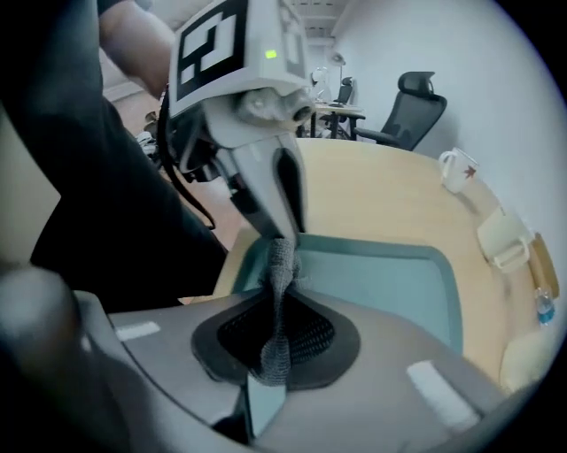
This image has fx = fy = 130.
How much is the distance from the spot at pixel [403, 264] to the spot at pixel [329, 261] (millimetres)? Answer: ~88 mm.
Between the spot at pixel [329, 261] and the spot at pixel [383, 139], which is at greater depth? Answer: The spot at pixel [383, 139].
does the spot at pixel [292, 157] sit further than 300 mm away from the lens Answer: No.
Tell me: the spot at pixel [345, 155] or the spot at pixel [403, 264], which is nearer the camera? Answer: The spot at pixel [403, 264].
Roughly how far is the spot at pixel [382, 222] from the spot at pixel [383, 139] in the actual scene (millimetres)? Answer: ~600 mm.
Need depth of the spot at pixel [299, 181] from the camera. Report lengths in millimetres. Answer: ~126 mm.
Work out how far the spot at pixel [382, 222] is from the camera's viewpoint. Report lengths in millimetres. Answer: ~153 mm.
